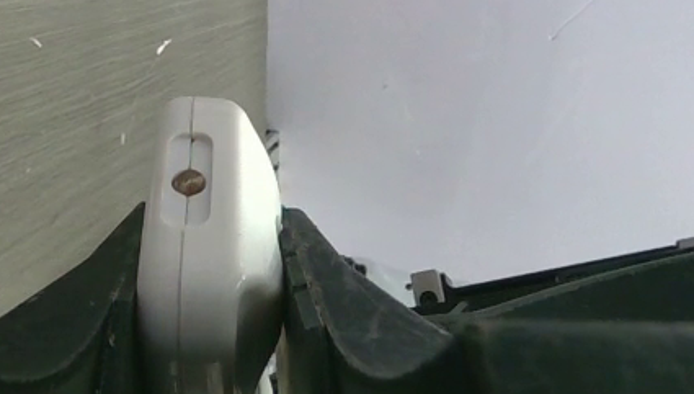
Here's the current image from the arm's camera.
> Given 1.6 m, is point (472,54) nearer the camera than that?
Yep
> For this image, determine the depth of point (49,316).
0.08 m
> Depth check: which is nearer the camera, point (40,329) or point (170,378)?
Point (40,329)
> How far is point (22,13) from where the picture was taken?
0.34 m
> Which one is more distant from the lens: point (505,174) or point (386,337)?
Point (505,174)
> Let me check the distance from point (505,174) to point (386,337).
0.77 m
